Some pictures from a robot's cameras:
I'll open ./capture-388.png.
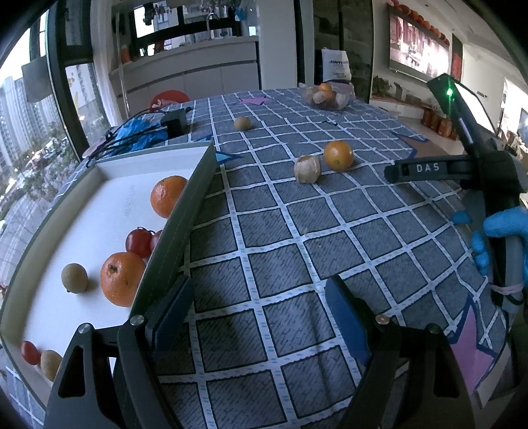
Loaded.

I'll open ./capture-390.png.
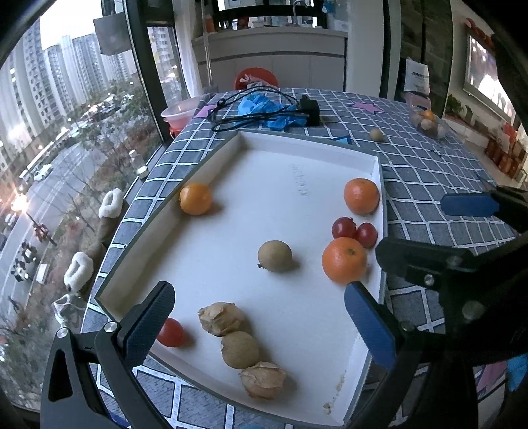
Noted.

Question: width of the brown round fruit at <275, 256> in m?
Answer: 0.027m

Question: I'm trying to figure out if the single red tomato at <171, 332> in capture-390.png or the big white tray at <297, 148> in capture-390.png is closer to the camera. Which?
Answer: The single red tomato

